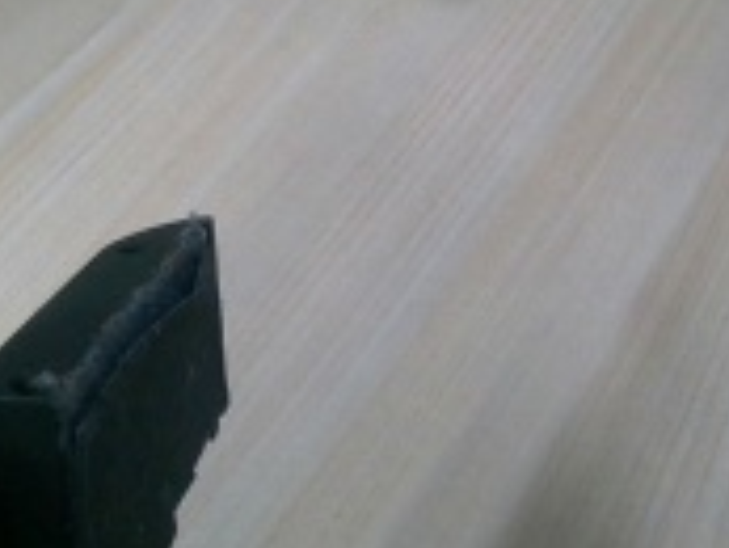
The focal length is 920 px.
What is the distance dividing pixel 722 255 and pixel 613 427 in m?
0.04

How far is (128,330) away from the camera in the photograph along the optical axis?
3.11 inches

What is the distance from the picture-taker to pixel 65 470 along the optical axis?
0.228 ft

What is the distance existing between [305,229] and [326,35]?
4.6 centimetres

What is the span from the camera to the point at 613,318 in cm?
15.5

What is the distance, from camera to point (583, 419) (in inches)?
5.81

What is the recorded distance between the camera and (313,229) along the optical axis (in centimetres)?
16.8

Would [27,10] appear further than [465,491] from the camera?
Yes

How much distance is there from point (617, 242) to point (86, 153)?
0.333 ft

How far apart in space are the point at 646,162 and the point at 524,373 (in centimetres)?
4.9

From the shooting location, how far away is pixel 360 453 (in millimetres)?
149

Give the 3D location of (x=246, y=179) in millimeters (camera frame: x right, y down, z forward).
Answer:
(-22, -18, 174)

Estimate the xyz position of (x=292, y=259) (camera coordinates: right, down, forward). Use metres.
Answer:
(-0.012, -0.003, 0.166)

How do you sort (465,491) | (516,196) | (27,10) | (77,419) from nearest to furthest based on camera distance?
(77,419) < (465,491) < (516,196) < (27,10)

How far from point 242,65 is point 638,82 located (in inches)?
3.15

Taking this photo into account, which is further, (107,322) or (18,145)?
(18,145)

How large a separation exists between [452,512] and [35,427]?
0.09m

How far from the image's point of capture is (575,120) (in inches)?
6.86

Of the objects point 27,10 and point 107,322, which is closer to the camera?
point 107,322

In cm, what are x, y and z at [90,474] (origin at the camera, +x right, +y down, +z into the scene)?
(-2.0, 1.5, 7.1)

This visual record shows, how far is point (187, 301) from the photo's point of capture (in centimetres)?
8.9

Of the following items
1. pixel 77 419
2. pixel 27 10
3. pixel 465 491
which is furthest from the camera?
pixel 27 10

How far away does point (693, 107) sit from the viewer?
0.17 metres
